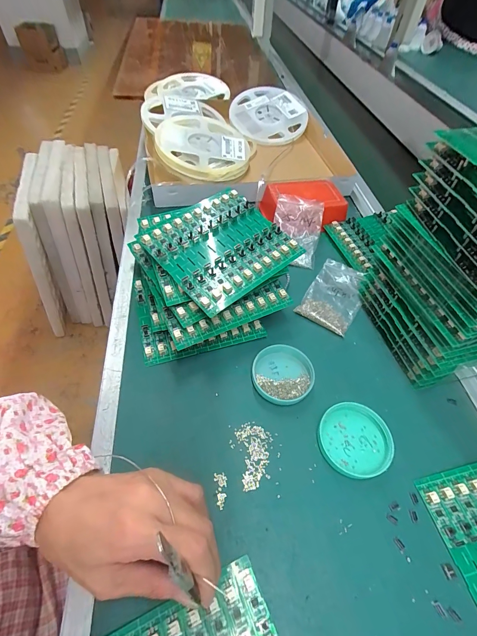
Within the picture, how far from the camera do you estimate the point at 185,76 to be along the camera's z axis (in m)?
0.844

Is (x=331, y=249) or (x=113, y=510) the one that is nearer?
(x=113, y=510)

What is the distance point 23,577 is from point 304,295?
428 mm

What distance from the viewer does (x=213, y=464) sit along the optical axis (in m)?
0.277

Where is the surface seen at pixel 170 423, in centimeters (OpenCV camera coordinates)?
(-6.5, 10.2, 29.7)

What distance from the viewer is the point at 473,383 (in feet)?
1.110

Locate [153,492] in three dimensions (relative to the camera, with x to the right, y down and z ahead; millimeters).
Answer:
(-58, 118, 208)

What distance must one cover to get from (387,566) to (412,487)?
67 millimetres

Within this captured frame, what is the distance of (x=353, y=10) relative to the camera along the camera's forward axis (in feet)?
4.867

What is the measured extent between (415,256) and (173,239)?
0.251 m

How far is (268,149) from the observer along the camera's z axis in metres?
0.657

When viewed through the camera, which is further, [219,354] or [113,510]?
[219,354]

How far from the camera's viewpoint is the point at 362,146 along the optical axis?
4.643 ft

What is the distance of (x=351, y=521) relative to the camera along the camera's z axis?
256 mm

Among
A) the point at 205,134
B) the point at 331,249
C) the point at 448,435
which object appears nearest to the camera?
the point at 448,435

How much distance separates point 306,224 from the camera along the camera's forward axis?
0.454 metres

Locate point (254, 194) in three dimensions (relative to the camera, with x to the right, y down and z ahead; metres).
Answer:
(0.027, -0.207, 0.516)

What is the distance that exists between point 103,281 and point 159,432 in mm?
917

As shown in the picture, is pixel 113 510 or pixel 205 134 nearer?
pixel 113 510

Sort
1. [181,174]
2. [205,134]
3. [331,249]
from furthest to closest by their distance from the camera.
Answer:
[205,134], [181,174], [331,249]

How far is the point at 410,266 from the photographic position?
313mm

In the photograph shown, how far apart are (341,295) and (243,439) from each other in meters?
0.228

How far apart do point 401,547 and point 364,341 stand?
20.0 cm
